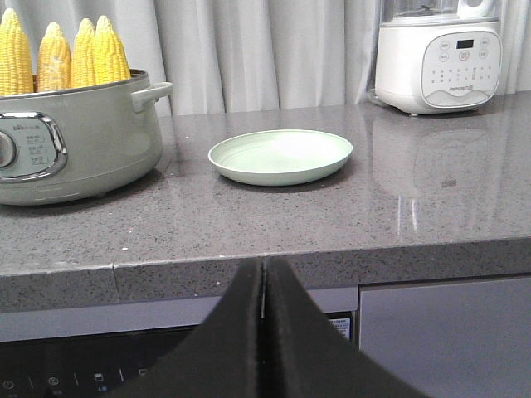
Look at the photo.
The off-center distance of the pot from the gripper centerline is 0.202 m to the left.
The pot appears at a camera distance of 0.457 m.
